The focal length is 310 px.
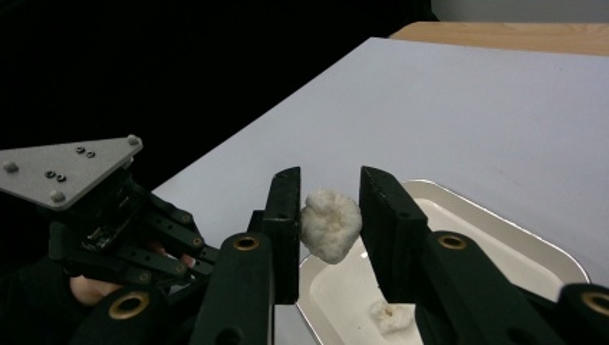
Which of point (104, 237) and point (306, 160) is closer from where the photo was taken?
point (104, 237)

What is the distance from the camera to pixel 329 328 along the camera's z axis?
8.74 inches

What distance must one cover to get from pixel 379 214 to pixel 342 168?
0.27m

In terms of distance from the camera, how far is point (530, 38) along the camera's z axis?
1.310 feet

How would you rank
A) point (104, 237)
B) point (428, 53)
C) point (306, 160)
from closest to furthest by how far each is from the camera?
point (104, 237) → point (306, 160) → point (428, 53)

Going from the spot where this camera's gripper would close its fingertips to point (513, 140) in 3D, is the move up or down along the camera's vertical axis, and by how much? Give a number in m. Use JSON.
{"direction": "up", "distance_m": 0.035}

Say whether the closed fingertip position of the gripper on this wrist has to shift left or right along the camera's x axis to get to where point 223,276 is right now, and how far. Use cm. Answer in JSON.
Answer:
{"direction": "left", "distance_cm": 2.4}

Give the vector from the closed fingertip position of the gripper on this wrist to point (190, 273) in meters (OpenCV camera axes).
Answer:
(-0.082, 0.059, 0.088)

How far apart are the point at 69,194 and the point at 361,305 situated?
0.632 feet

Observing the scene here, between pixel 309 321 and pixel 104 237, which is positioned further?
pixel 309 321

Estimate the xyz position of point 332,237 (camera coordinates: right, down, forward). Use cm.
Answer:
(0.8, 1.8, 8.6)

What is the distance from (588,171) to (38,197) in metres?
0.35

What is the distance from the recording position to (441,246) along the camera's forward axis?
2.57 inches

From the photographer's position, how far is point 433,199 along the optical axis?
10.08 inches

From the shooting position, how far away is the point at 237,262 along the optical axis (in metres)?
0.06

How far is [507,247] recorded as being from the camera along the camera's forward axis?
0.681 ft

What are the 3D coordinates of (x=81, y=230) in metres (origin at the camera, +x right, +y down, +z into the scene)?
(-0.127, 0.034, 0.178)

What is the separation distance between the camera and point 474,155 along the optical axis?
0.28 metres

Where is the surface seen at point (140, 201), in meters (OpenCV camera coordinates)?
(-0.110, 0.020, 0.210)

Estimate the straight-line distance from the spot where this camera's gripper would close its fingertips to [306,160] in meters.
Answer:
0.28

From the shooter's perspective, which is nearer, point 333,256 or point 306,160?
point 333,256

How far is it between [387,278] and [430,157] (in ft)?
0.82

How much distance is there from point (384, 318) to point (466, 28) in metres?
0.49

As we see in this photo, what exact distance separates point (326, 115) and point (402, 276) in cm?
39.0

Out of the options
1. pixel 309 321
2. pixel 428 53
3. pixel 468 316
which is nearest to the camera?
pixel 468 316

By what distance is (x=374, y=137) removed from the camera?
0.36 m

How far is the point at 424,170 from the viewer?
0.965ft
